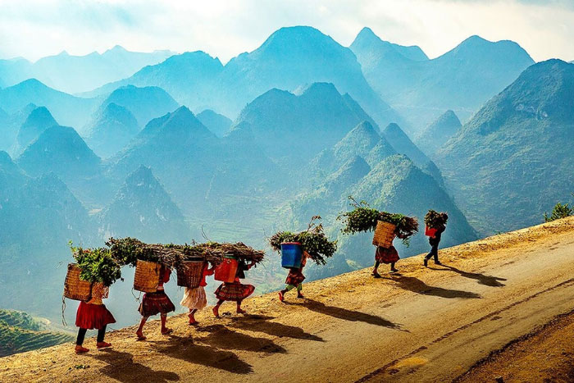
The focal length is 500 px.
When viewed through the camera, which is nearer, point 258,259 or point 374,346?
point 374,346

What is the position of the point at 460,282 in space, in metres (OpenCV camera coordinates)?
(5.16, 2.71, 14.79)

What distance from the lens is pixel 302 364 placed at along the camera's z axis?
9.68 metres

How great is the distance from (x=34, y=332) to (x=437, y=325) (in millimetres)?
39444

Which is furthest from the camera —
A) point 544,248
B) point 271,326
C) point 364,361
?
point 544,248

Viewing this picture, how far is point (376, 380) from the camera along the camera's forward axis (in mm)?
8797

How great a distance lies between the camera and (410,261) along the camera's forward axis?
61.3 feet

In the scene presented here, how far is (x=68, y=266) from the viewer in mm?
11000

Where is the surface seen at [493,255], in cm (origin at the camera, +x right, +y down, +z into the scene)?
(745, 231, 1797)

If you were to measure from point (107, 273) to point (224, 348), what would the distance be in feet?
9.70

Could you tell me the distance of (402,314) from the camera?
12.3 meters

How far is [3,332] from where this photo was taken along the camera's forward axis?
40.4 m

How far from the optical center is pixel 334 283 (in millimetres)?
16078

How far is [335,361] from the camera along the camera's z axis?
9766 millimetres

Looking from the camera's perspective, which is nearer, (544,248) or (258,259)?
(258,259)

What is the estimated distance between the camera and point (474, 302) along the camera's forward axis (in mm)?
12695

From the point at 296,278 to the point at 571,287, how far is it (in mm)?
7328

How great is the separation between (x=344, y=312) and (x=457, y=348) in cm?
344

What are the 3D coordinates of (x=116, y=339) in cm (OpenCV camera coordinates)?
(-409, 357, 1196)

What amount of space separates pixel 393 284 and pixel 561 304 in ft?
15.1

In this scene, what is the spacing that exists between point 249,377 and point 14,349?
34804 millimetres

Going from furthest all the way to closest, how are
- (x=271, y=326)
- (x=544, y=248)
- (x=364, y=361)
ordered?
(x=544, y=248) → (x=271, y=326) → (x=364, y=361)

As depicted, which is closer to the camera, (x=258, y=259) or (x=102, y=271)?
(x=102, y=271)
